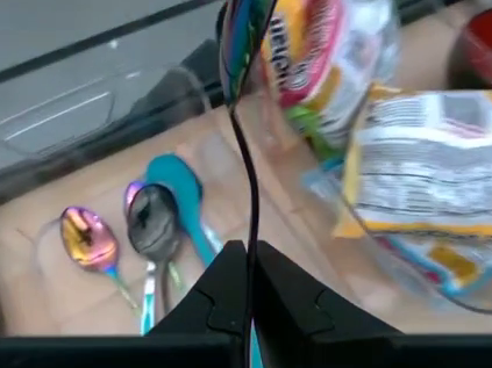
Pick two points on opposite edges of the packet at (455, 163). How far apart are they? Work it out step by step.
Actual size ≈ 9.2 cm
Edges: (455, 92), (455, 236)
Apparent size = 236 − 92 = 144 px
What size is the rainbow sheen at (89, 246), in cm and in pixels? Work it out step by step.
Actual size ≈ 4.5 cm
Edges: (89, 210), (89, 269)
Apparent size = 269 − 210 = 59 px
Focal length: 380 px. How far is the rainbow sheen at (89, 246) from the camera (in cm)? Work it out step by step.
Distance from the camera = focal length × actual size / apparent size = 380 × 4.5 / 59 = 29.0 cm
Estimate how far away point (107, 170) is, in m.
0.318
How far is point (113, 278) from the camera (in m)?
0.269
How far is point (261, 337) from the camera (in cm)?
8.9
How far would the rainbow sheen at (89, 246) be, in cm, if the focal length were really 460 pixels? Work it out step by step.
Distance from the camera = focal length × actual size / apparent size = 460 × 4.5 / 59 = 35.1 cm
